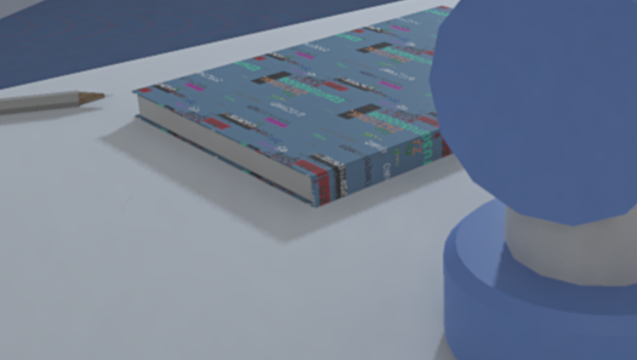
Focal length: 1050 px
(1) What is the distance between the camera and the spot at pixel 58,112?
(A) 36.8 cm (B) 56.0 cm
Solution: B
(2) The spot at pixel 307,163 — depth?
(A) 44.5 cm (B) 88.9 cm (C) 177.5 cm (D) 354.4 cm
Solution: A
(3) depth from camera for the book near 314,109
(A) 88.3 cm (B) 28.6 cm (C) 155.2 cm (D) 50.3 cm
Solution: D
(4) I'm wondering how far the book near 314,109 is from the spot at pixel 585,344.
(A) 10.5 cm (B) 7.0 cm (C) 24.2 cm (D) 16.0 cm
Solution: C
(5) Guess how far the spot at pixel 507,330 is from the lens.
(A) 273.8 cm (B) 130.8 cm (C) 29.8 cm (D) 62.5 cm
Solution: C
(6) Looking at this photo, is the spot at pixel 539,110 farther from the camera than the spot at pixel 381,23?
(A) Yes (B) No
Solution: B
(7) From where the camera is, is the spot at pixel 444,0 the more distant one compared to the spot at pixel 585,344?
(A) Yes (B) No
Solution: A
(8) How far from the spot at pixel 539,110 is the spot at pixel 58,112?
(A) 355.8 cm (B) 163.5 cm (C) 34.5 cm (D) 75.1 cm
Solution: C
